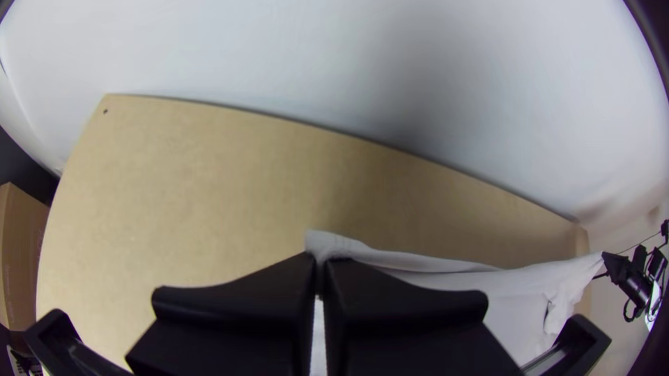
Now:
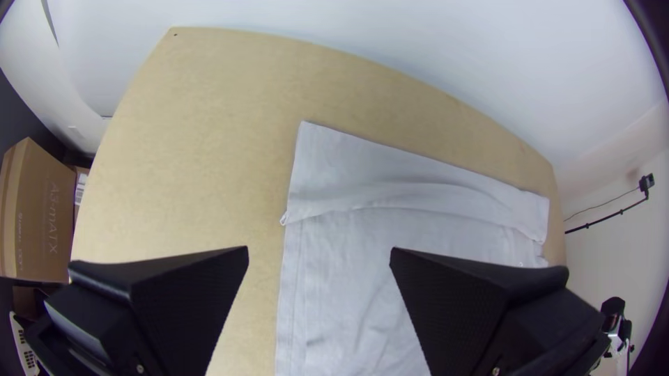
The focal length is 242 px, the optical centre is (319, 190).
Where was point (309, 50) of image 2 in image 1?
[307, 144]
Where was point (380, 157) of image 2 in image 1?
hidden
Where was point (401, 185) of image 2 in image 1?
out of view
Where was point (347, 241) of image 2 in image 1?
out of view
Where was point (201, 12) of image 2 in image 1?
[133, 73]
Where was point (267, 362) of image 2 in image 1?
out of view
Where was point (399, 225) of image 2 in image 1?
out of view
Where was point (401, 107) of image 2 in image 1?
[453, 244]
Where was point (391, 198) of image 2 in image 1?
out of view
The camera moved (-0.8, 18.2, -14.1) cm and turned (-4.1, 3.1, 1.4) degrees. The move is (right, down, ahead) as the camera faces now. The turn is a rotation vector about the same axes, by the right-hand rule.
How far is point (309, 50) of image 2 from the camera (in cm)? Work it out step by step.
Match in image 1: (307, 144)
Lens distortion: too large to triangulate
Estimated depth ≈ 36.7 cm
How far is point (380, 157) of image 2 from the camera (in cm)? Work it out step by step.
Match in image 1: hidden, so can't triangulate
Estimated depth ≈ 33.0 cm
